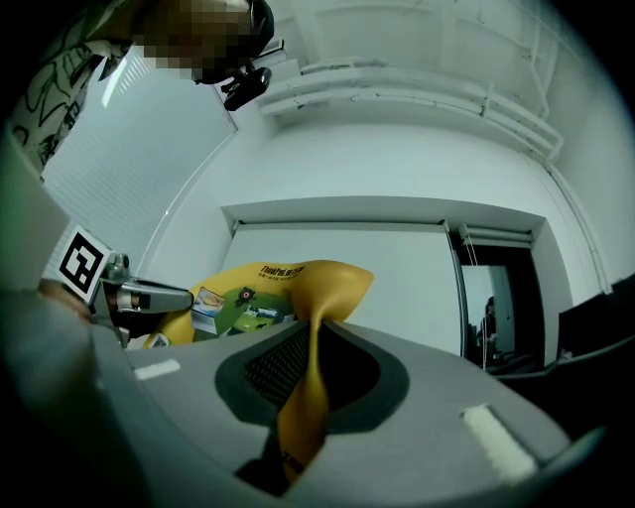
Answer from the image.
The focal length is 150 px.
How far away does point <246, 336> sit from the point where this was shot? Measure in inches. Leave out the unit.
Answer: 2.9
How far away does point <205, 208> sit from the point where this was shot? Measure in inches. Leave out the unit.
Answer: 28.8
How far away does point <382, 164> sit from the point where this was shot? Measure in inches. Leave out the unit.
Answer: 28.3
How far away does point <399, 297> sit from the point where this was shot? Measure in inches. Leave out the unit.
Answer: 21.9
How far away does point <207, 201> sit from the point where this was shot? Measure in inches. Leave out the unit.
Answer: 29.1
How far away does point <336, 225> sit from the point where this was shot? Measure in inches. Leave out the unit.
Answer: 30.4
